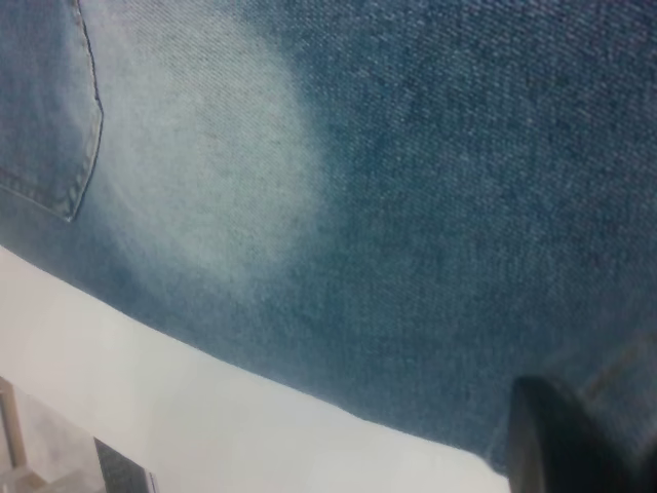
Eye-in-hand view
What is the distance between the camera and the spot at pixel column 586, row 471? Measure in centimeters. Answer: Its depth is about 9.0 centimeters.
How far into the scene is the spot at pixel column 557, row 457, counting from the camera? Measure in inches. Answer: 3.7 inches, roughly.
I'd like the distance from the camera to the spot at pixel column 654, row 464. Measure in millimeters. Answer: Estimated at 93 millimeters.
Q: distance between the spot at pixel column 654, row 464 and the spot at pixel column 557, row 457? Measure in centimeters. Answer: They're about 1.4 centimeters apart.
